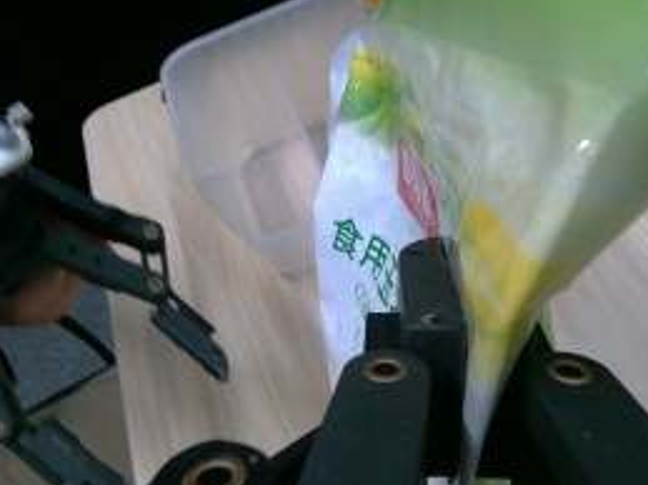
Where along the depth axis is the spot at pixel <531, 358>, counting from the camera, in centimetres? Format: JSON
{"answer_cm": 7.2}
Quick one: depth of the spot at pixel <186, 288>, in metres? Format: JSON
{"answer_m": 0.362}
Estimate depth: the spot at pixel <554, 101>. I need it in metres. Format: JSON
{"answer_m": 0.062}
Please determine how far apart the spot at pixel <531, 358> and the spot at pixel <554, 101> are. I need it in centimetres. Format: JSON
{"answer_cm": 3.4}
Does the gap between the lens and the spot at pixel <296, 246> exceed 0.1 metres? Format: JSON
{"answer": true}
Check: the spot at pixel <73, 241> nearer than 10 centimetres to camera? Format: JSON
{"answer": false}
